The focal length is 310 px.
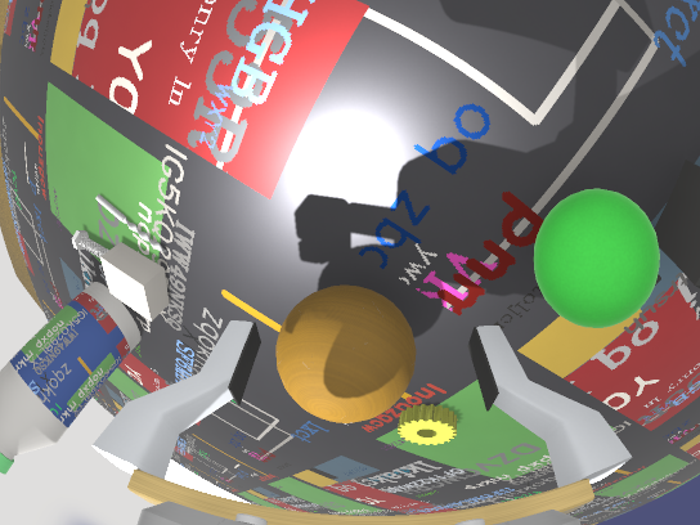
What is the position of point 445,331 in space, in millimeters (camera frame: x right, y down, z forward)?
(39, 29, 121)

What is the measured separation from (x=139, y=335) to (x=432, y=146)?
0.247m

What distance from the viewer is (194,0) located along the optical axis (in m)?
0.072

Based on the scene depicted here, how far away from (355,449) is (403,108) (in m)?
0.226

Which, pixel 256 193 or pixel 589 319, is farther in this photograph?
pixel 256 193

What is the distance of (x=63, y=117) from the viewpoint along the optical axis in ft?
0.375

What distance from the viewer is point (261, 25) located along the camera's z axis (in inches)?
2.96

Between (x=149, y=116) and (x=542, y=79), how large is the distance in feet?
0.479

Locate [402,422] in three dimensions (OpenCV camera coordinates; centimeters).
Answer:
(2.8, 8.9, 15.3)

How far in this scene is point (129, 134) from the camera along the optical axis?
0.109 meters

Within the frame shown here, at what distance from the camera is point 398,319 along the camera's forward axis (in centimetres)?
9.5

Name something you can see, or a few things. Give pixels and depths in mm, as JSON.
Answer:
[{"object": "ball", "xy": [345, 354], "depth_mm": 82}, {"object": "gear", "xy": [427, 420], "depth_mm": 144}, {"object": "bottle", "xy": [61, 375], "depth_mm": 129}, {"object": "block", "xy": [135, 281], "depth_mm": 134}, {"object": "bolt", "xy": [85, 242], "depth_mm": 151}, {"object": "cube", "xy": [694, 233], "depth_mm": 52}]

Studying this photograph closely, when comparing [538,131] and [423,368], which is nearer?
[538,131]

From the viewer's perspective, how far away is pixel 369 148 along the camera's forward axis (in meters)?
0.090

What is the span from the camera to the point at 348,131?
3.50 inches

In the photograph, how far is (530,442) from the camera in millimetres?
156

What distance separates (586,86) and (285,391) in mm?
209
